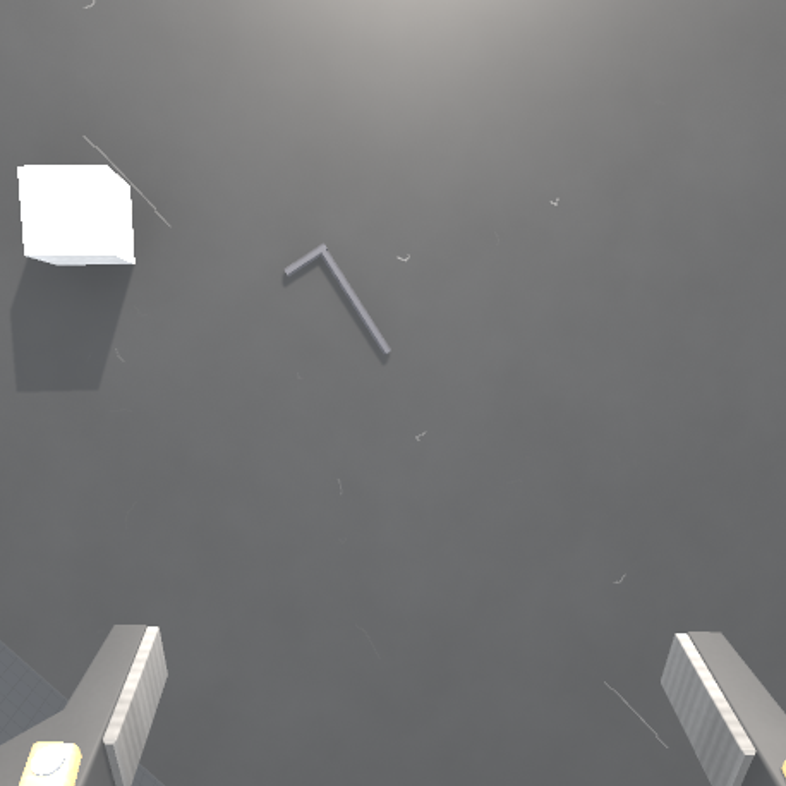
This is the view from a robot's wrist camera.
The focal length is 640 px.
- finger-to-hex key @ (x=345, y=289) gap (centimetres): 19.3
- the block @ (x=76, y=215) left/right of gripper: left
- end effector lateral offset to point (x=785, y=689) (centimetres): 20.8 to the right
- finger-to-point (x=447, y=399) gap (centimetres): 18.7
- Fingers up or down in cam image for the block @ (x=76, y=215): up
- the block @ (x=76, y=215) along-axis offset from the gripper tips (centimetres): 16.3
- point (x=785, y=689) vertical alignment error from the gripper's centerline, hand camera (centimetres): 18.0 down
